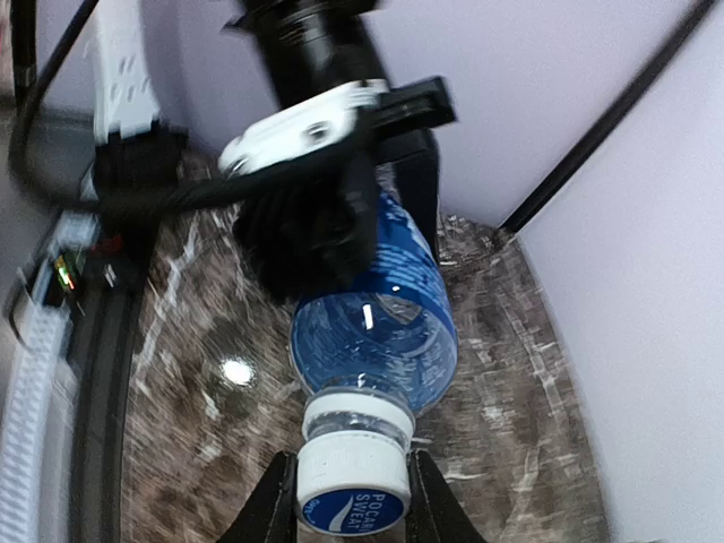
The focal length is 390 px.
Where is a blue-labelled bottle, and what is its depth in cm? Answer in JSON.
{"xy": [373, 344], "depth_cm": 11.1}
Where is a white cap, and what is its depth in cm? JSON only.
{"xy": [353, 483], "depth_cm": 7.7}
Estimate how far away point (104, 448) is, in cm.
28.5
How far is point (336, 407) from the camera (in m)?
0.10
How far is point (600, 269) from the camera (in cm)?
64.1
